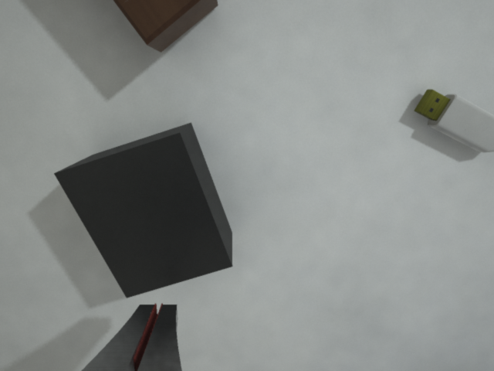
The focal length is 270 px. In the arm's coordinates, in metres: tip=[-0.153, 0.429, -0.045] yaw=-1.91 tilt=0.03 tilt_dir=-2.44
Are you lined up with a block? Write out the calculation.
Block: at (152, 210)
Where the gripper would land: (178, 251)
Offset right in the picture ≈ -0.004 m
Offset up in the picture ≈ 0.044 m
Picture right, in the arm's axes = (cos(yaw), sin(yaw)) = (cos(-1.91), sin(-1.91)) = (-0.333, -0.943)
Picture up, in the arm's axes = (-sin(yaw), cos(yaw)) = (0.943, -0.333)
Move = offset right · picture right + offset up · picture up = -0.004 · (-0.333, -0.943) + 0.044 · (0.943, -0.333) = (0.043, -0.011) m
Target = tip + move = (-0.153, 0.429) + (0.043, -0.011) = (-0.110, 0.418) m
Length of the move = √(0.043² + (-0.011)²) = 0.044 m
Lined up (within 0.02 m)? 0.044 ≥ 0.02, so no
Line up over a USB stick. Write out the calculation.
USB stick: at (458, 120)
Where the gripper would land: (178, 251)
Offset right in the picture ≈ 0.149 m
Offset up in the picture ≈ 0.085 m
Picture right, in the arm's axes = (cos(yaw), sin(yaw)) = (cos(-1.91), sin(-1.91)) = (-0.333, -0.943)
Picture up, in the arm's axes = (-sin(yaw), cos(yaw)) = (0.943, -0.333)
Move = offset right · picture right + offset up · picture up = 0.149 · (-0.333, -0.943) + 0.085 · (0.943, -0.333) = (0.031, -0.169) m
Target = tip + move = (-0.153, 0.429) + (0.031, -0.169) = (-0.122, 0.260) m
Length of the move = √(0.031² + (-0.169)²) = 0.172 m
Lined up before the move (within 0.02 m)? 0.172 ≥ 0.02, so no
